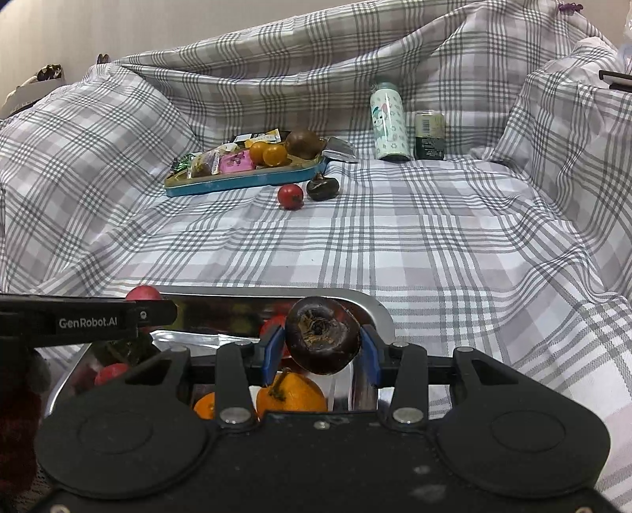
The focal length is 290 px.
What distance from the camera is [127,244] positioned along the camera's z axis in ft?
1.125

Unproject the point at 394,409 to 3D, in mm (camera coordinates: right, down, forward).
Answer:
(16, 34, 59)

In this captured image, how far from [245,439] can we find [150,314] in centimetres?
13.9

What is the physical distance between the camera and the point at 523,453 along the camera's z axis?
0.037 meters

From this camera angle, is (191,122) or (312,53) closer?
(312,53)

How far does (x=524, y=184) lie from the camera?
37.0 centimetres

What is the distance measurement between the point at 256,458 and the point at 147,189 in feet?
1.972

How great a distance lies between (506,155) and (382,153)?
0.233m

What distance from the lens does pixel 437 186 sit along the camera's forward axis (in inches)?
16.07

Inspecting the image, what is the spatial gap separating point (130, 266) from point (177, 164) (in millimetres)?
289

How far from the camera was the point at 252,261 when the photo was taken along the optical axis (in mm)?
294

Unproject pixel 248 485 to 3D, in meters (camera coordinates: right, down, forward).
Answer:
(-0.013, 0.038, 0.038)

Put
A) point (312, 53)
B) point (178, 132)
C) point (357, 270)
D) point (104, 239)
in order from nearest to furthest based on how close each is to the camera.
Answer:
point (357, 270) → point (104, 239) → point (312, 53) → point (178, 132)

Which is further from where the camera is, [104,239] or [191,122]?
[191,122]

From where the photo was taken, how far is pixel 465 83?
440mm

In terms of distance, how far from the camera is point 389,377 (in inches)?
3.67

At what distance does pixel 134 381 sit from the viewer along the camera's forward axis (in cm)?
6.6

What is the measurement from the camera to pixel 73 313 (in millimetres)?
90

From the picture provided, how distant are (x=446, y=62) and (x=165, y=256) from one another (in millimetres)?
586

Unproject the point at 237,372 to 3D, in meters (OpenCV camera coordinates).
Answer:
(-0.024, 0.031, 0.077)

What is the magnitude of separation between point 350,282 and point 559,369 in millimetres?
178

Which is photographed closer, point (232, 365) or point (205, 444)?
point (205, 444)

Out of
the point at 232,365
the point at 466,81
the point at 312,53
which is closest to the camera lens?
the point at 232,365
